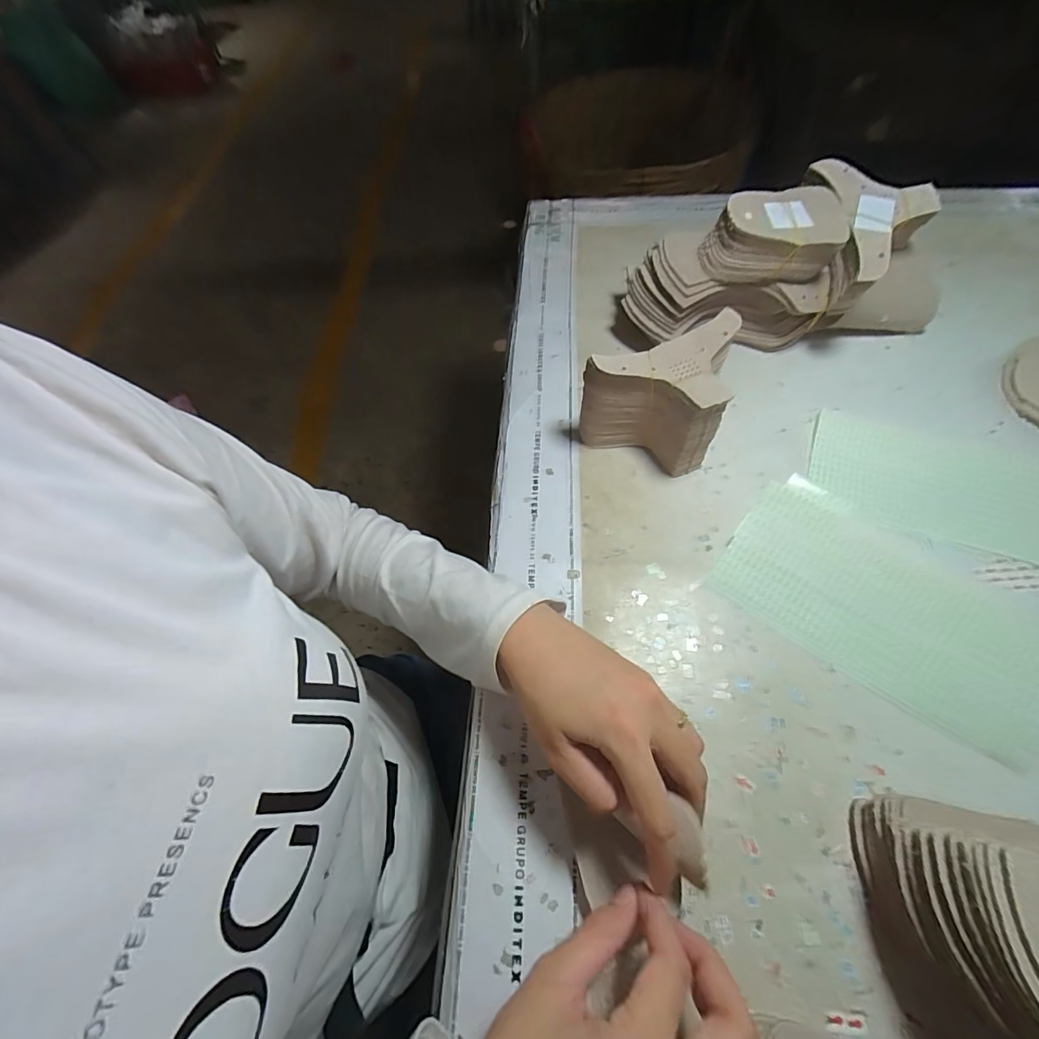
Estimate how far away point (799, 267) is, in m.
0.391
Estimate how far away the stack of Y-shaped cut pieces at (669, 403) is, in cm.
39.8
